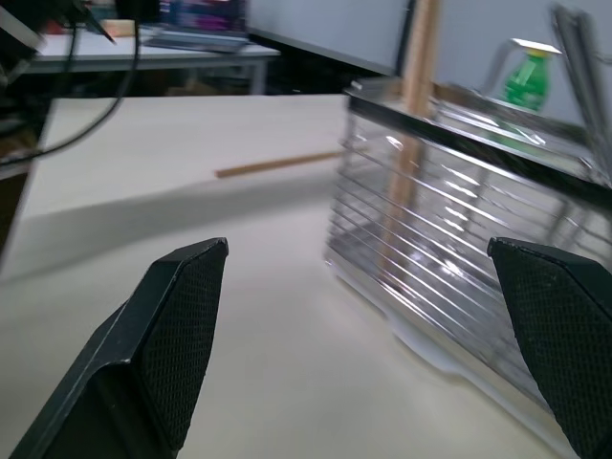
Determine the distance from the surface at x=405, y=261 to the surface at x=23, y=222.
13.2 in.
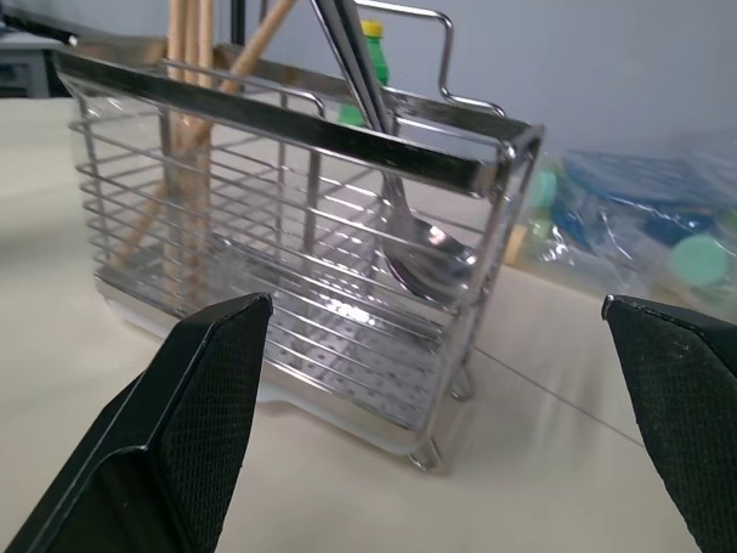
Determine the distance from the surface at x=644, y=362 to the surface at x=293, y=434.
7.2 in.
